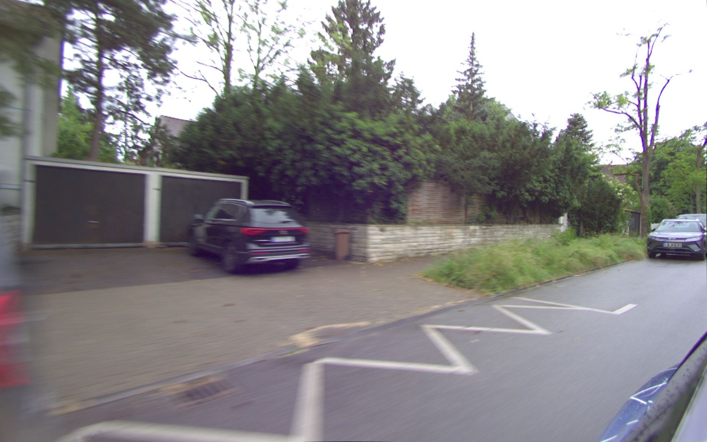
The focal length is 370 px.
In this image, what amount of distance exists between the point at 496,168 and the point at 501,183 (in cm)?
62

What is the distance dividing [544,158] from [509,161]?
11.7ft

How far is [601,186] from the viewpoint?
81.9 ft

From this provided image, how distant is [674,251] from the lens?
1484cm

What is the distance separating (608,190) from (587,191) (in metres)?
1.27

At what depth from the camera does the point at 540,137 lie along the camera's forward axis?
16.1 m

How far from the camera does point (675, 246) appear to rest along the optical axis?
1475cm

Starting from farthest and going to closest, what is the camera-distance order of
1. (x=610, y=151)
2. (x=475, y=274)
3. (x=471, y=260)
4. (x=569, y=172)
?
1. (x=610, y=151)
2. (x=569, y=172)
3. (x=471, y=260)
4. (x=475, y=274)

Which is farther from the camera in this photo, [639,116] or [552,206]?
[639,116]

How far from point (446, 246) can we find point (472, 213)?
8.68 ft

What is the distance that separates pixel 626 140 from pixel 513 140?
13.7 meters

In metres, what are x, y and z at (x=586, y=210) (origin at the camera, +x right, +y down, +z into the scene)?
(16.38, -0.43, 25.25)

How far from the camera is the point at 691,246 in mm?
14417

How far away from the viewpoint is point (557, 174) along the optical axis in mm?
17533

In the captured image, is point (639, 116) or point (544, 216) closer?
point (544, 216)

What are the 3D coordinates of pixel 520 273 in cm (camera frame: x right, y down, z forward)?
(394, 125, 838)

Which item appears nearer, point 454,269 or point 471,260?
point 454,269

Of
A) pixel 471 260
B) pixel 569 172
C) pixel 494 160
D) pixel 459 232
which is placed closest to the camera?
pixel 471 260

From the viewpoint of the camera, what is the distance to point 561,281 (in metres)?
9.19

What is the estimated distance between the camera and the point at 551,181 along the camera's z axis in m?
17.4

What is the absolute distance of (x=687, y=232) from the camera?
1467 centimetres

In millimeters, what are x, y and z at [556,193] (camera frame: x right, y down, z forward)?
(10147, -1111, 17805)

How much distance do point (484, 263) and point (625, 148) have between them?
62.7 feet
